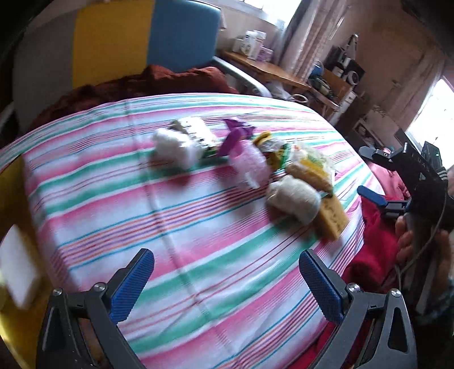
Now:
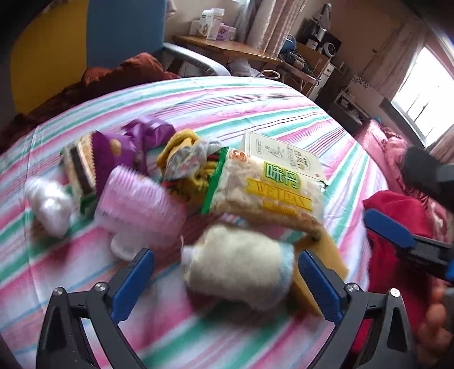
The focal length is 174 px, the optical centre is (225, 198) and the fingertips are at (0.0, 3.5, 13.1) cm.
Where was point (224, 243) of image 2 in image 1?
[292, 181]
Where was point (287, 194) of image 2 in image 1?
[317, 168]
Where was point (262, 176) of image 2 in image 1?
[306, 158]
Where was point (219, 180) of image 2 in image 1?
[288, 156]
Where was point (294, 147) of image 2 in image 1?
[319, 151]
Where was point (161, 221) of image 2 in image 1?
[263, 171]
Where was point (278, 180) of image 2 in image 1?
[313, 162]
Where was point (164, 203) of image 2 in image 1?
[264, 162]
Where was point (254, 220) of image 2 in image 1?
[302, 177]
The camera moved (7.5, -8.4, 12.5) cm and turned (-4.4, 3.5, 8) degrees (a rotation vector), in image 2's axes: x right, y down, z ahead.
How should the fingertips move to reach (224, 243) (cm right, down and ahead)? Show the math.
Match in image 1: (292, 181)
Lens distortion: small
Without the rotation = (292, 181) rotated by (4.4, -3.5, -8) degrees = (277, 160)
Shift in y = 160 - 243 = -83 px
Pixels from centre = 160 - 198 = -38 px
Depth = (focal length × move down - pixels from centre × move ahead) / shift = (174 × (-8.4) - (-38) × 12.5) / (-83) = (-1461.6 - (-475)) / (-83) = -986.6 / (-83) = 11.9 cm
Right of the camera = (x - centre x) × depth / focal length = (224 - 225) × 11.9 / 174 = -0.1 cm
Down from the camera = (y - centre y) × depth / focal length = (243 - 198) × 11.9 / 174 = 3.1 cm
From the fingertips = (right, down, depth) - fingertips = (-0.1, 3.1, 11.9) - (0.0, 3.5, 13.1) = (-0.1, -0.4, -1.2) cm
Between the fingers? yes
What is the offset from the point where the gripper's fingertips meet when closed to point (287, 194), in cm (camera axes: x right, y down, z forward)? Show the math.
Match in image 1: (317, 168)
Lens distortion: too large to triangulate
Estimated depth ≈ 13.1 cm
Right of the camera ≈ 4.9 cm
Down from the camera ≈ -0.3 cm
From the fingertips = (right, down, depth) - fingertips = (4.9, -0.3, 13.1) - (0.0, 3.5, 13.1) = (4.9, -3.8, 0.0) cm
Between the fingers? no
